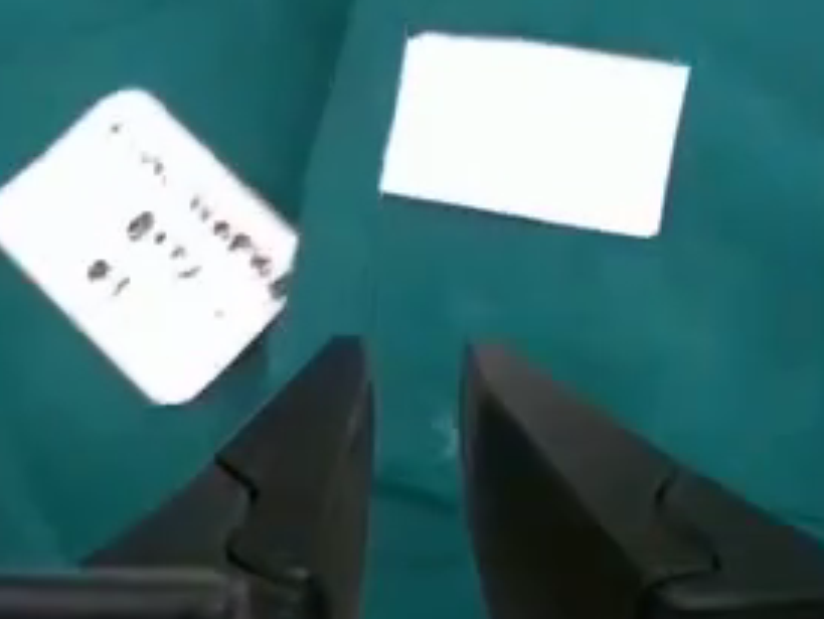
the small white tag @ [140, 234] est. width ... 5 cm.
